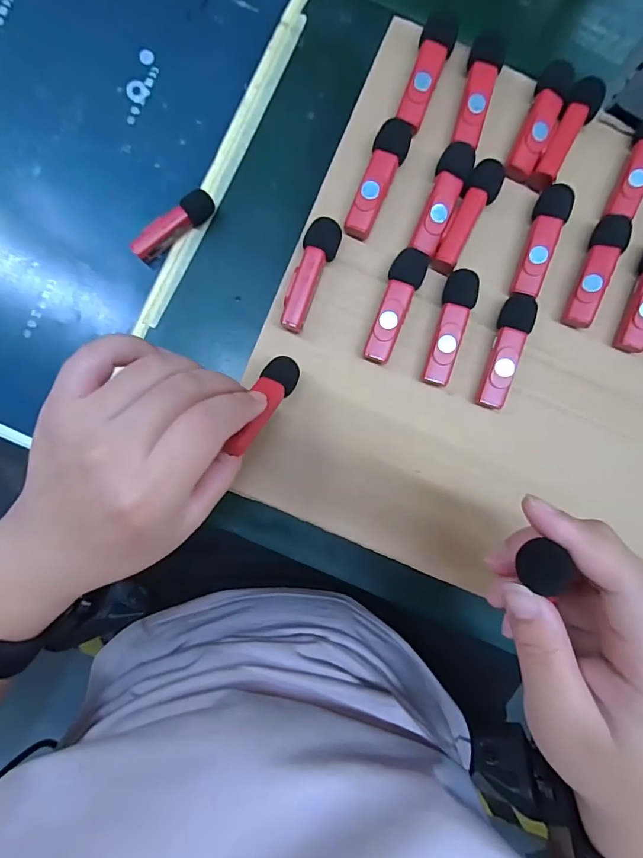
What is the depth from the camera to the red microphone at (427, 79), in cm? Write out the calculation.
Edges: (447, 12), (407, 124)
Actual span parallel to the image plane: about 6.7 cm
Span in the image = sqrt((447 - 407)^2 + (124 - 12)^2) = 119 px
Focal length: about 430 px
Depth = focal length * actual span / span in the image = 430 * 6.7 / 119 = 24.2 cm
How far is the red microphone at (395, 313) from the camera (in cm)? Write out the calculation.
Edges: (416, 250), (368, 360)
Actual span parallel to the image plane: about 6.9 cm
Span in the image = sqrt((416 - 368)^2 + (360 - 250)^2) = 120 px
Depth = focal length * actual span / span in the image = 430 * 6.9 / 120 = 24.7 cm
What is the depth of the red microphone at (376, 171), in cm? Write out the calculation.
Edges: (400, 119), (357, 239)
Actual span parallel to the image plane: about 7.3 cm
Span in the image = sqrt((400 - 357)^2 + (239 - 119)^2) = 127 px
Depth = focal length * actual span / span in the image = 430 * 7.3 / 127 = 24.7 cm
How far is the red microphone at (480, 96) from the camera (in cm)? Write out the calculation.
Edges: (495, 31), (460, 142)
Actual span parallel to the image plane: about 6.7 cm
Span in the image = sqrt((495 - 460)^2 + (142 - 31)^2) = 116 px
Depth = focal length * actual span / span in the image = 430 * 6.7 / 116 = 24.8 cm
